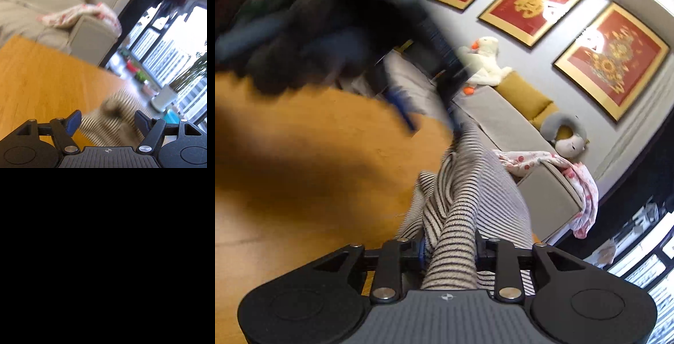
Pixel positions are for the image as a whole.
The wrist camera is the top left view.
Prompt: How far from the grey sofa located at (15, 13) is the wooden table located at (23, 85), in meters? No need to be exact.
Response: 0.75m

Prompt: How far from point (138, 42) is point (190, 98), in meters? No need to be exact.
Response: 2.19m

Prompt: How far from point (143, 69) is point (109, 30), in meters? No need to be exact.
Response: 2.41m

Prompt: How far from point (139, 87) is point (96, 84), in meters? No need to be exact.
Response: 2.00m

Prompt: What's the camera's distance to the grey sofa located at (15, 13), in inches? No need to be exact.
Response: 23in

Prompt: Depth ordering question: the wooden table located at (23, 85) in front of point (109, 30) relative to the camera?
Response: yes

